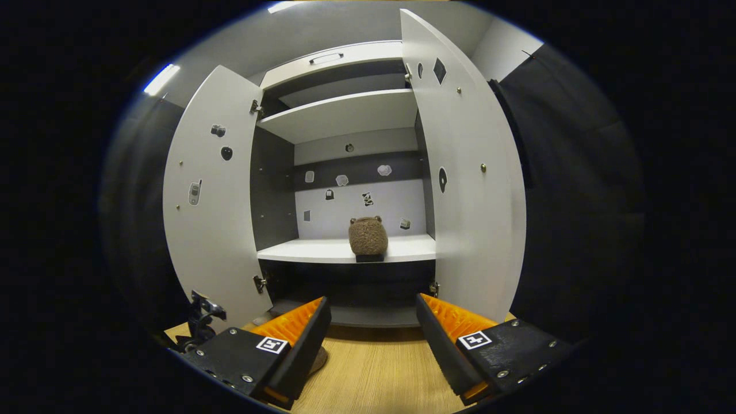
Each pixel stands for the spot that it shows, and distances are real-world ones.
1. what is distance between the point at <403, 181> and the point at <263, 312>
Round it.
around 70 cm
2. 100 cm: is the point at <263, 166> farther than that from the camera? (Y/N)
N
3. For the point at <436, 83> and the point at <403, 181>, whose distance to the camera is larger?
the point at <403, 181>
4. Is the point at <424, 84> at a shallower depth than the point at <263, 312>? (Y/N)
Y
